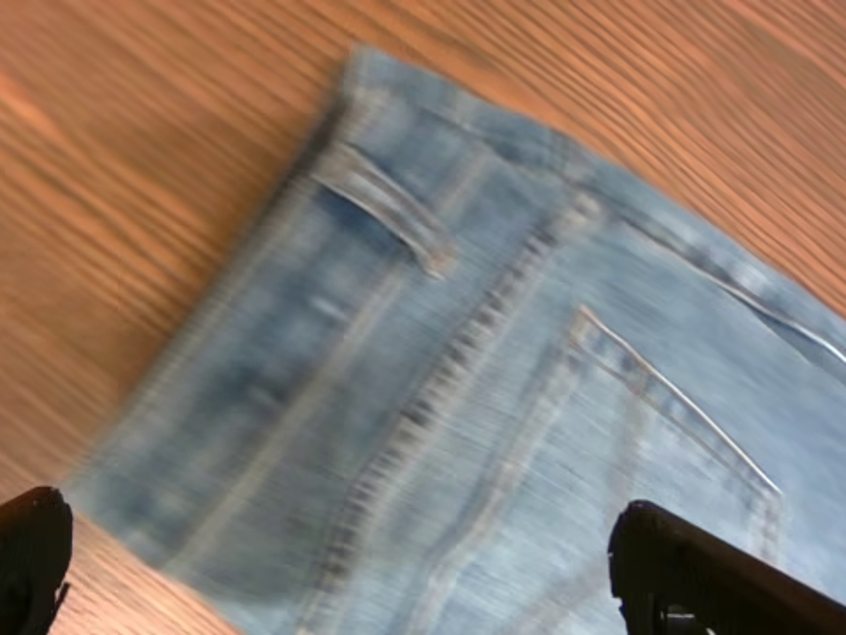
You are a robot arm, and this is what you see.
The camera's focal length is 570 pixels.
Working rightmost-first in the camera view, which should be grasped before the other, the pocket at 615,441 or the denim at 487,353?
The pocket.
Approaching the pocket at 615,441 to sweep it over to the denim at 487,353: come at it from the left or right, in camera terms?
Right.
